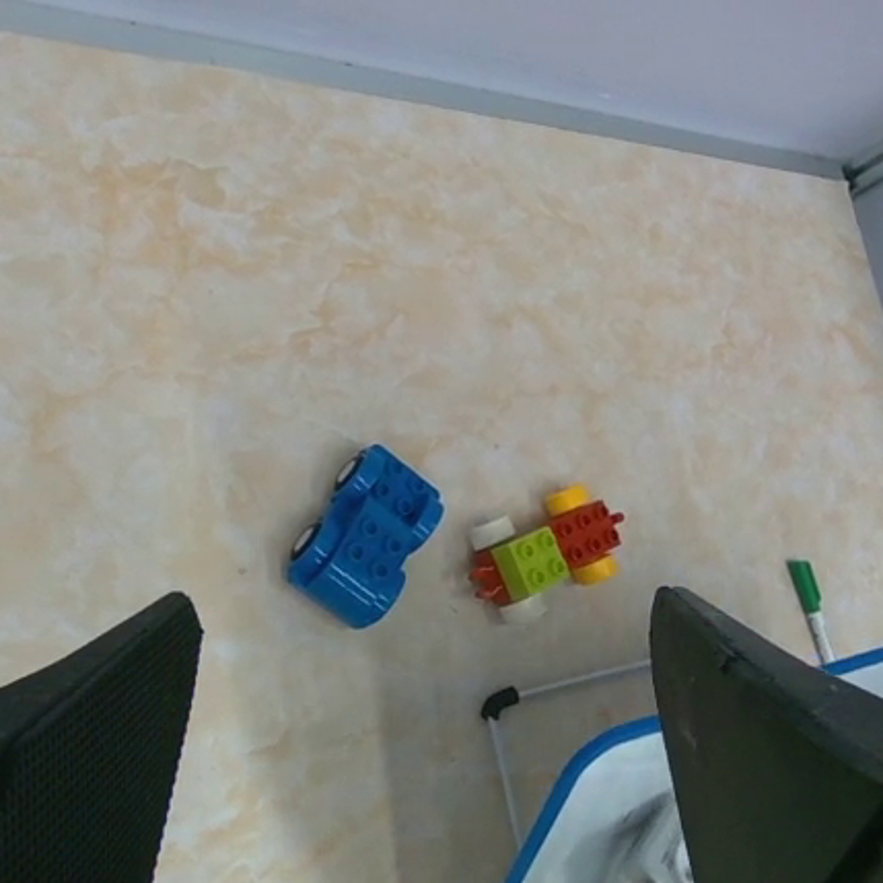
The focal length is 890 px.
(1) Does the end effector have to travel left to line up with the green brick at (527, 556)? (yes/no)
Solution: no
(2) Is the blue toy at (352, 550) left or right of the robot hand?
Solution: left
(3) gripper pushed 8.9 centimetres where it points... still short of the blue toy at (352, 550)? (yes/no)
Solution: yes
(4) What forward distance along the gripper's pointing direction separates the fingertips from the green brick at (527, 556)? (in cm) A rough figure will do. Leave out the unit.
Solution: 22
